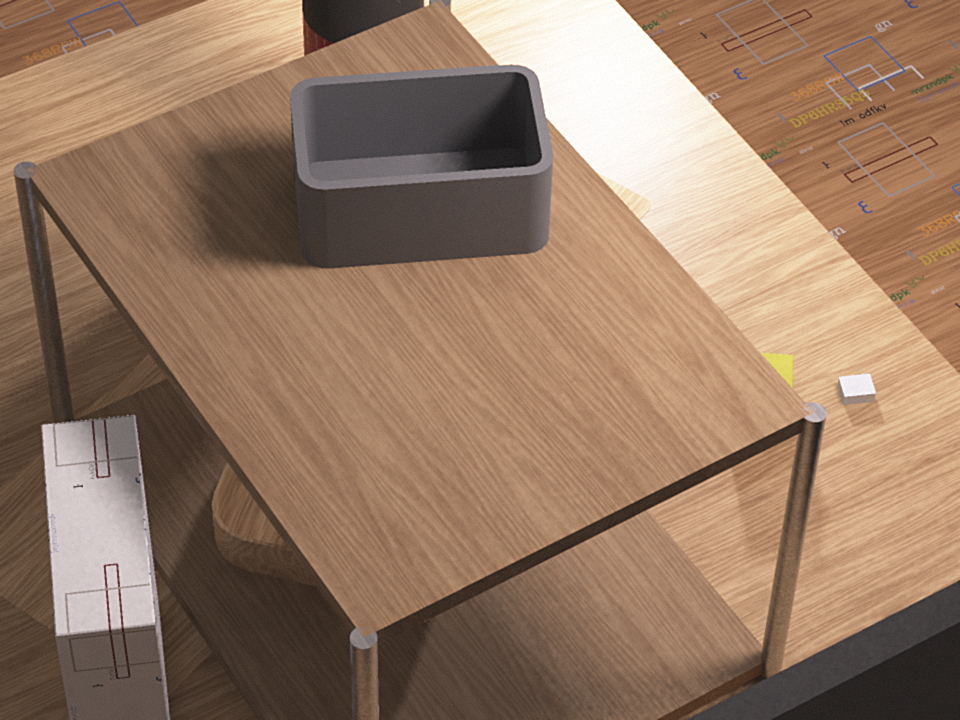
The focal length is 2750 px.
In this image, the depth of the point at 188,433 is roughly 6 feet.
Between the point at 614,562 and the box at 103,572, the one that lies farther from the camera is the point at 614,562.
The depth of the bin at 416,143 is 6 feet.
